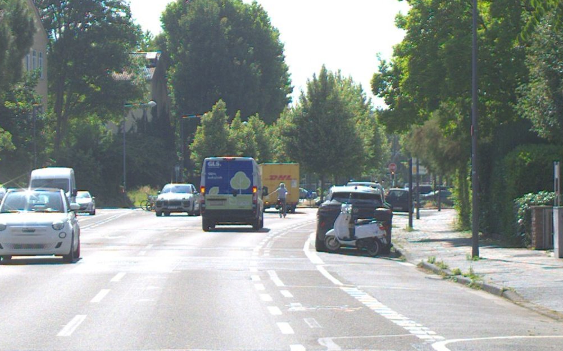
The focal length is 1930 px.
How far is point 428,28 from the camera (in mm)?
53874

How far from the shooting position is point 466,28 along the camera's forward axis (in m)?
53.1

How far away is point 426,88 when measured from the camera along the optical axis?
179 feet

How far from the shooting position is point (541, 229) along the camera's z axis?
46.0m

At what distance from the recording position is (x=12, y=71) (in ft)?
189

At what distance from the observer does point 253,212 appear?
67.2 m

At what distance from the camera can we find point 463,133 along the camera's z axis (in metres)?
58.7

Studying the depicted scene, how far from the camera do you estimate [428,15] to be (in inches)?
2115

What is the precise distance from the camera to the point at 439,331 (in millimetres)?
20317

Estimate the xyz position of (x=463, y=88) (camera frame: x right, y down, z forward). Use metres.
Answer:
(4.95, -2.35, 52.80)
